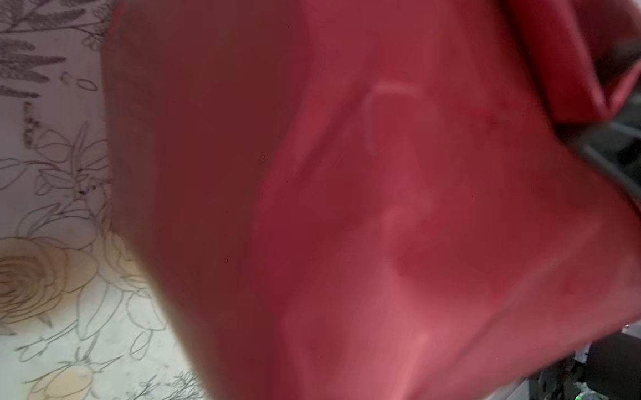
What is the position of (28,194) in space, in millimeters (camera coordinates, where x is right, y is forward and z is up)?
(-92, 137, 2)

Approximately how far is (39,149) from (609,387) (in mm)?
450

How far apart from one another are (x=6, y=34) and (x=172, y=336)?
11.0 centimetres

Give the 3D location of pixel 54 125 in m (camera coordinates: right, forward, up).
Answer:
(-0.085, 0.138, 0.023)

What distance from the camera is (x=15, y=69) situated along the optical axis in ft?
0.434

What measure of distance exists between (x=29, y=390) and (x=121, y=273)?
0.043 meters

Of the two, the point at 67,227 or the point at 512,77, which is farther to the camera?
the point at 67,227

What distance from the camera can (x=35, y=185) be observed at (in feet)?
0.450

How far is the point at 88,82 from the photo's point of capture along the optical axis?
141mm

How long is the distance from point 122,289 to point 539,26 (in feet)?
0.510

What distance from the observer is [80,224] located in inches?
5.67

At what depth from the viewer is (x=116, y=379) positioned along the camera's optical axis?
153 millimetres

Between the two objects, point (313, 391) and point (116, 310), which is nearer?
point (313, 391)

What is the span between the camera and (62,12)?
136mm

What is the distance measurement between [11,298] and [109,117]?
0.204 feet

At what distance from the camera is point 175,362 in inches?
6.43

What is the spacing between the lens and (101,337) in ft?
0.492

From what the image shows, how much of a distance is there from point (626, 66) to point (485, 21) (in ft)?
0.077

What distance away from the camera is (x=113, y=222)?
147 mm

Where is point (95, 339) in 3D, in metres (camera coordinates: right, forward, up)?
(-0.079, 0.149, -0.047)
